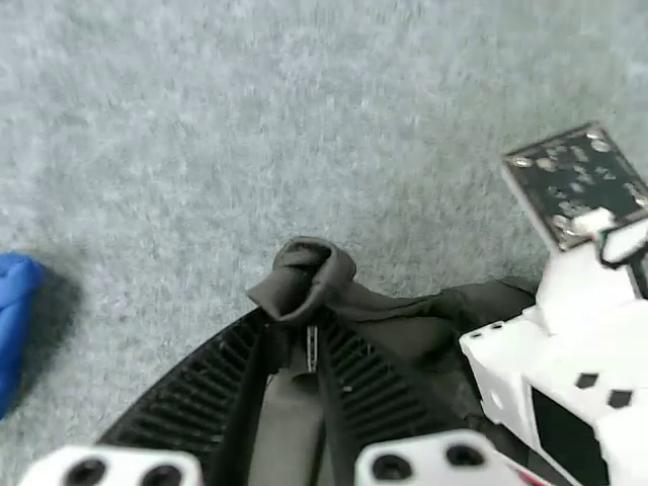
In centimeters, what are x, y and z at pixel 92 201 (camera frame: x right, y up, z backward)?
(-12.4, 2.0, -26.2)

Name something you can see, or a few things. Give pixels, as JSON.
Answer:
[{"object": "dark shirt", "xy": [305, 278]}, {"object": "small circuit board", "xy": [577, 182]}]

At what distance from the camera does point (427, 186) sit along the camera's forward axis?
0.271 metres

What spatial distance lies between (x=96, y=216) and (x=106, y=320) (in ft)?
0.193

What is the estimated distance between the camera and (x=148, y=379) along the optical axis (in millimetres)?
255

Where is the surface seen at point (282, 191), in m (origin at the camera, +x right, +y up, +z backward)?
(-0.017, 0.027, -0.268)

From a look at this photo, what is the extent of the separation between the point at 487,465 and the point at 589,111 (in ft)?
0.890

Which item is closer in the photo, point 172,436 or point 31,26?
point 172,436

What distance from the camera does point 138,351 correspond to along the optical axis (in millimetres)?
256

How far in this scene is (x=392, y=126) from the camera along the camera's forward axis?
0.893ft

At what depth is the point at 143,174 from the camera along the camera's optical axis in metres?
0.264

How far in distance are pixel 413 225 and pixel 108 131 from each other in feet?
0.604

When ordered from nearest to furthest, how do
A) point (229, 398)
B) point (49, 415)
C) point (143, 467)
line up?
point (143, 467) < point (229, 398) < point (49, 415)

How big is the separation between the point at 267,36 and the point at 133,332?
0.186 m

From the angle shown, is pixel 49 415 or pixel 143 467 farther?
pixel 49 415

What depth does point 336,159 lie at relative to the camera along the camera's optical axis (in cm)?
27.0

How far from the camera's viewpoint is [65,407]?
0.830 feet

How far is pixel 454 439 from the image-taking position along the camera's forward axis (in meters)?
0.076
